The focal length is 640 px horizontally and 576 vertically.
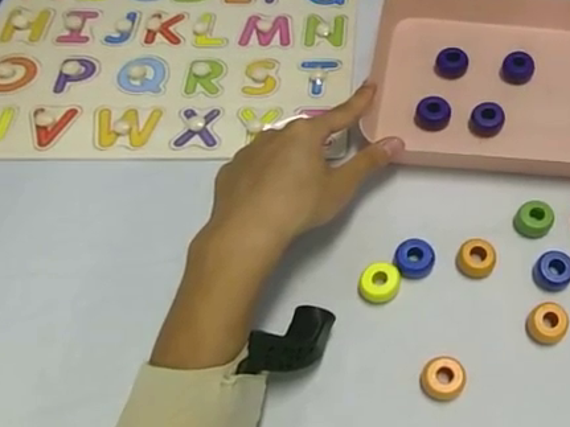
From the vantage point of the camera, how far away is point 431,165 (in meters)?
0.505

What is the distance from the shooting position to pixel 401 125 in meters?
0.513

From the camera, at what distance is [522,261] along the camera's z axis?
1.501 feet

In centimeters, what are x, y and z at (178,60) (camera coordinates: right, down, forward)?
(-8.8, -14.3, 57.3)

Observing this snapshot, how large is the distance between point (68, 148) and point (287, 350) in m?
0.261

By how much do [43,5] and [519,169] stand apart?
17.36 inches

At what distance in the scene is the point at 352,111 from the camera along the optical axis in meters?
0.465

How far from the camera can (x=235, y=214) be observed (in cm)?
40.2

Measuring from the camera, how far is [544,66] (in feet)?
1.694

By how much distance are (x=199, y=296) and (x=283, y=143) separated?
11.4 centimetres

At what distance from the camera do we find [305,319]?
43.3cm

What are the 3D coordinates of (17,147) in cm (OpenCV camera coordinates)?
(-19.3, -5.9, 56.1)

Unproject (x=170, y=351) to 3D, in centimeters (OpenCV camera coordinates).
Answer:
(-5.6, 7.9, 39.0)

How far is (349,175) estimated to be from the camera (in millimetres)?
445

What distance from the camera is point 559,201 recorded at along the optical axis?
468 millimetres
